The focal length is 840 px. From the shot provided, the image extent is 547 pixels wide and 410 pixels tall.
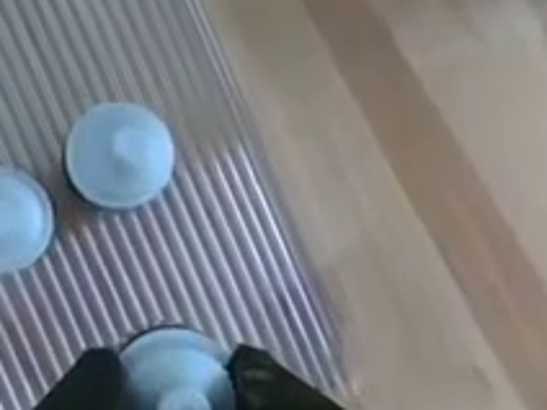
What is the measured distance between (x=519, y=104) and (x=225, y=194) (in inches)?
2.66

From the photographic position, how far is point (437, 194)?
19.0 cm

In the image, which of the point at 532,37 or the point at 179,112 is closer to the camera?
the point at 179,112

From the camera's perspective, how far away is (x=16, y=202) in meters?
0.154

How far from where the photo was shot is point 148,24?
0.174 meters

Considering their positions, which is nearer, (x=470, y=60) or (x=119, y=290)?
(x=119, y=290)

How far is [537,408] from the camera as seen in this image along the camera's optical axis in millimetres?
195

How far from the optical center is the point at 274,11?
181 mm

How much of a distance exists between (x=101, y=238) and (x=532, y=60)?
101 millimetres

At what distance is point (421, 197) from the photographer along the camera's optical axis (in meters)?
0.189

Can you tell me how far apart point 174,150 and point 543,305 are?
0.287 feet

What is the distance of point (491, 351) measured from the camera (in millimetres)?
192

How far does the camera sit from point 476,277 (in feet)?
0.630

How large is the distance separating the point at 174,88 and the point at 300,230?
0.131ft

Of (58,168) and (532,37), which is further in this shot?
(532,37)

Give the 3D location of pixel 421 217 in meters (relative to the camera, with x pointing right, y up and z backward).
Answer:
(0.030, -0.003, -0.189)

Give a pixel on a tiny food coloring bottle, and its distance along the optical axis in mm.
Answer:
(169, 395), 98 mm

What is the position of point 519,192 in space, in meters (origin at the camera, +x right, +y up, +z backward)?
(0.051, 0.002, -0.195)
